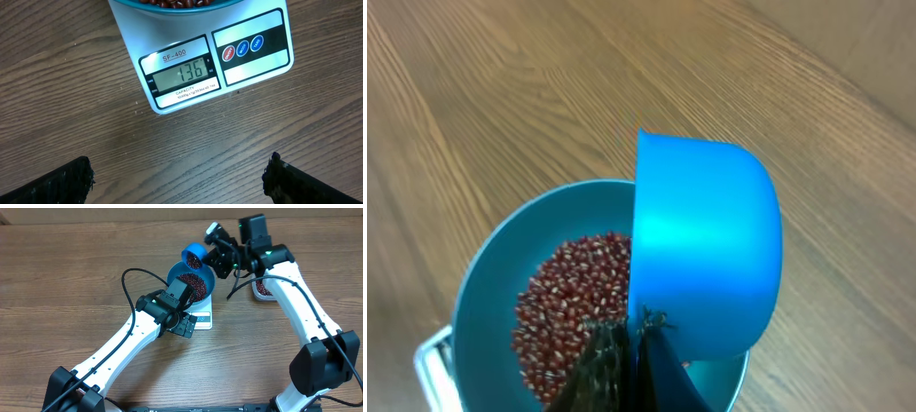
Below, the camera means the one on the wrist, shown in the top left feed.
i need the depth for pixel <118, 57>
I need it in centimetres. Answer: 19.4 centimetres.
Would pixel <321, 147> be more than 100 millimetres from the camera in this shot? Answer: Yes.
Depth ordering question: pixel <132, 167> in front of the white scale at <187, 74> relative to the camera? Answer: No.
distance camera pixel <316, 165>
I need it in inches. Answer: Somewhere near 8.8 inches.
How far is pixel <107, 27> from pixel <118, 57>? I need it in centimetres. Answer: The distance is about 3.1 centimetres.
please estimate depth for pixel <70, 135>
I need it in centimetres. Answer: It's roughly 20.9 centimetres from the lens.
